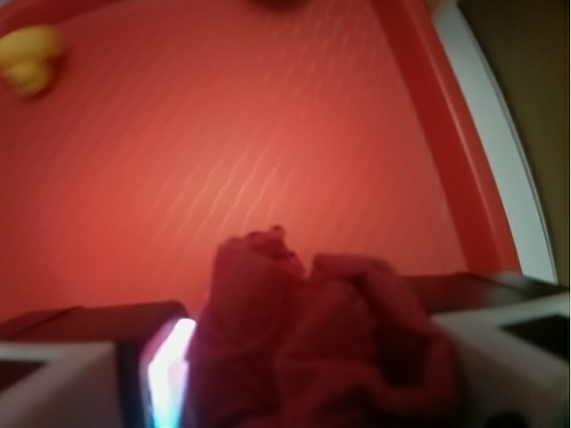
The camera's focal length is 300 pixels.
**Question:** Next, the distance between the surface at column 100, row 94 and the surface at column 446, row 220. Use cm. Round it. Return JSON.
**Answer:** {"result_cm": 18}

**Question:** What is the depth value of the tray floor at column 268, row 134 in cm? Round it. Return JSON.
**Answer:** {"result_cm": 14}

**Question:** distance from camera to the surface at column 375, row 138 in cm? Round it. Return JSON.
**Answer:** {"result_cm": 15}

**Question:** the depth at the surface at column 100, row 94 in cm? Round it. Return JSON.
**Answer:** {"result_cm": 14}

